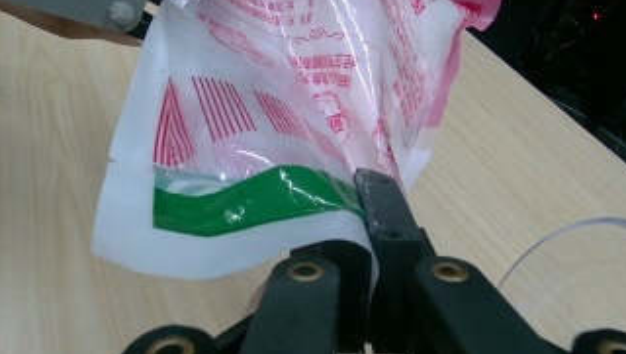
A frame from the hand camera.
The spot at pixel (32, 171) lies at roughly 29.1cm from the camera.
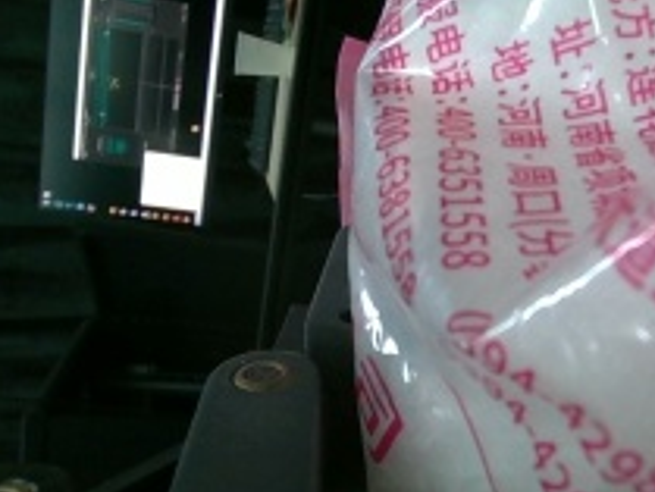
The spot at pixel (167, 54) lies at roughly 161.5cm from the camera.
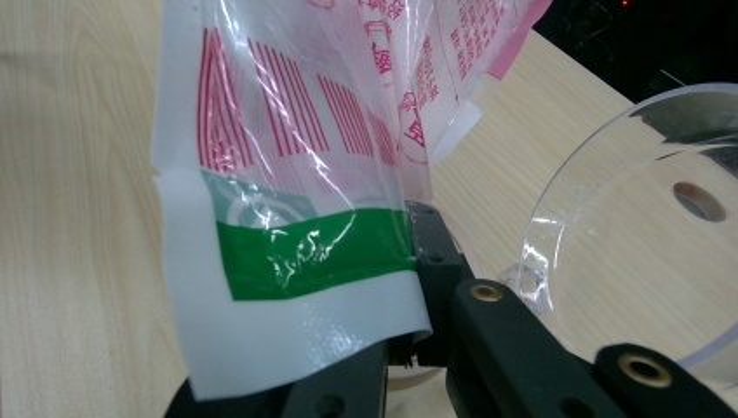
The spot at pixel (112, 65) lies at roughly 32.4cm from the camera.
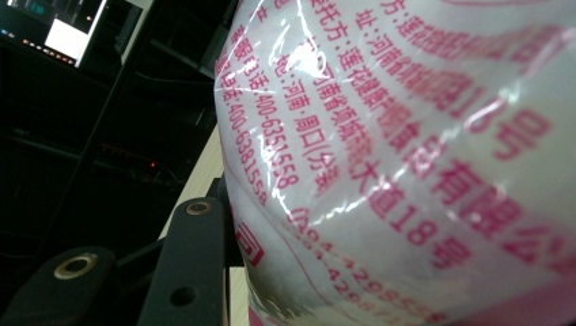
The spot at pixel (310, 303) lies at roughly 7.3cm from the camera.
